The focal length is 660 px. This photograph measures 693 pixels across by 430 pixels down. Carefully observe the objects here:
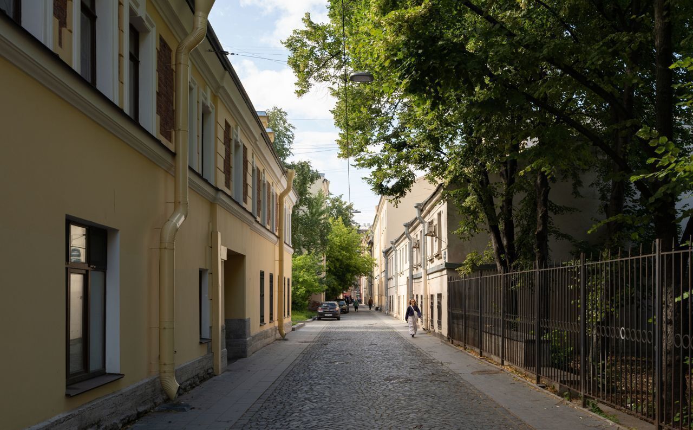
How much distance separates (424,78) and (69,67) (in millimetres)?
5677

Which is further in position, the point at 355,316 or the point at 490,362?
the point at 355,316

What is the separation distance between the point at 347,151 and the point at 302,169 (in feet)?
80.4

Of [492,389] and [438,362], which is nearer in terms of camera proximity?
[492,389]

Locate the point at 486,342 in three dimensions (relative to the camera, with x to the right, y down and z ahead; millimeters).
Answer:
(3766, 3438, 17844)

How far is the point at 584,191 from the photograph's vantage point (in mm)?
25125

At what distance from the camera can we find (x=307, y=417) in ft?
30.4

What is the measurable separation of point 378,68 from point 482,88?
334 centimetres

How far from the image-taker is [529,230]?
2142 centimetres

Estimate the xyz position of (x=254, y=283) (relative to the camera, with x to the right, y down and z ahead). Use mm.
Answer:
(-2800, 2081, 20234)

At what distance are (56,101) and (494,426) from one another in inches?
257

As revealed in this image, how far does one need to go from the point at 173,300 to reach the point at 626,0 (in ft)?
32.9

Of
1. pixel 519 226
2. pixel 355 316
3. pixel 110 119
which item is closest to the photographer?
pixel 110 119

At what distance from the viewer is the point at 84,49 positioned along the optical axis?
804cm

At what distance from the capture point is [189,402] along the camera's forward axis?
10555 mm

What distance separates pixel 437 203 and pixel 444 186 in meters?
5.12

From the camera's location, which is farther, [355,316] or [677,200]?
[355,316]

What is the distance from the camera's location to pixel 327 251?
65.8 metres

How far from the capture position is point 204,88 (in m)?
13.9

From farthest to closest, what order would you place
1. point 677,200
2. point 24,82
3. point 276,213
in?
1. point 276,213
2. point 677,200
3. point 24,82

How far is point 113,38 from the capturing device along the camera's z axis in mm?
8516

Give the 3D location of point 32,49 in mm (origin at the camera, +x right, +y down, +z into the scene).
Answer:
(-2819, -1486, 5949)

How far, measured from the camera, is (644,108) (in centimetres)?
1582
